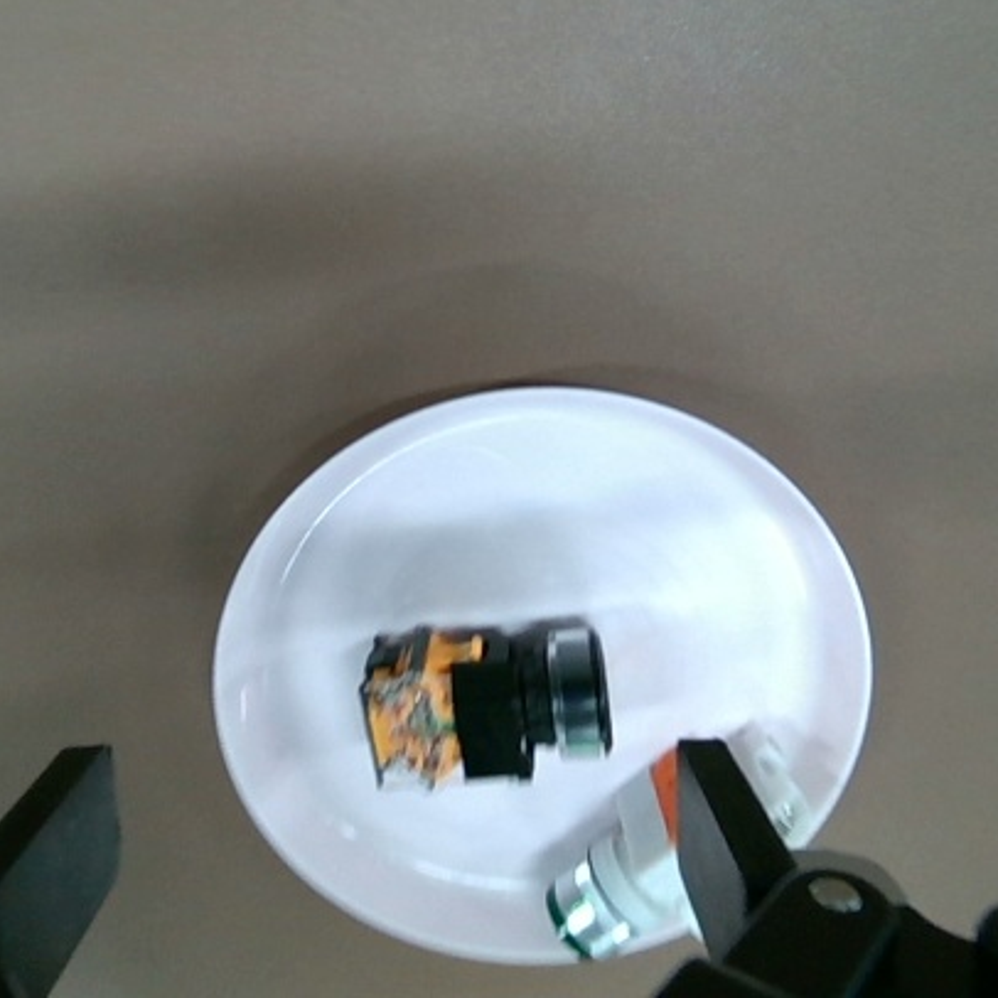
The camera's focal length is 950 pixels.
Prompt: Determine the lateral and vertical displacement of the end effector required to align it with the white plate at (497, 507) in the end effector's frame.
Response: 2.3 cm to the right; 2.0 cm up.

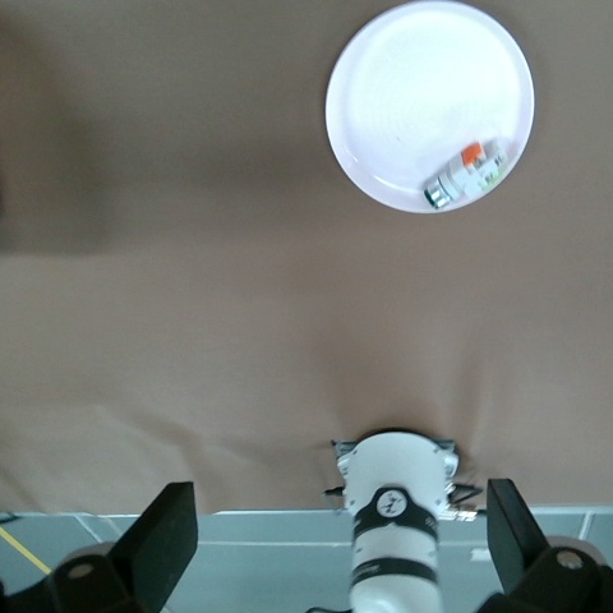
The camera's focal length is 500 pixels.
Prompt: Determine the lateral and vertical displacement of the end effector required to align it with the white plate at (429, 82) in the end effector's frame.
Response: 6.3 cm to the right; 22.7 cm up.

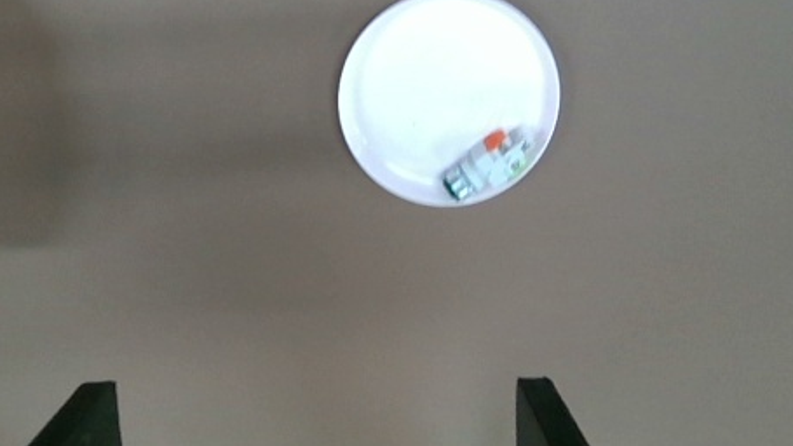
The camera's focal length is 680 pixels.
Prompt: Determine the lateral and vertical displacement of the end effector required to align it with the white plate at (450, 68) in the end effector's frame.
Response: 8.9 cm to the right; 7.7 cm up.

